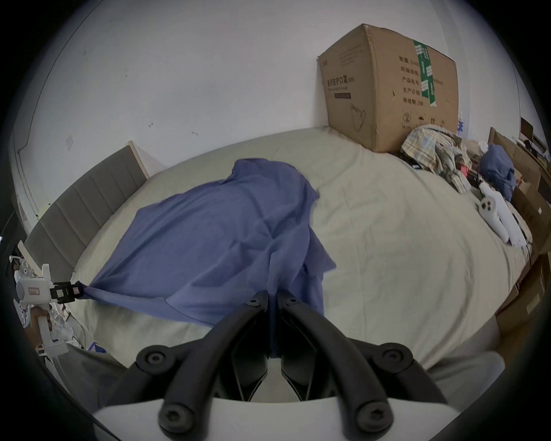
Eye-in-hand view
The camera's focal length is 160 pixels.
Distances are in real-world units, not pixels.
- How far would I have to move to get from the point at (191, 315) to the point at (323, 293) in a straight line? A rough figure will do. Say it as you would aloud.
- eighteen centimetres
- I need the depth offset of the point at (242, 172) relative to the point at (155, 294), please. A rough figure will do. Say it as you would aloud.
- twenty-five centimetres
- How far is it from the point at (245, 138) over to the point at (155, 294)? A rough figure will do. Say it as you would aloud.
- one hundred six centimetres
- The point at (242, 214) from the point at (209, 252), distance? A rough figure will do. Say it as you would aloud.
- ten centimetres
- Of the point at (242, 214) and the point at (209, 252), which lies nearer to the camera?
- the point at (209, 252)
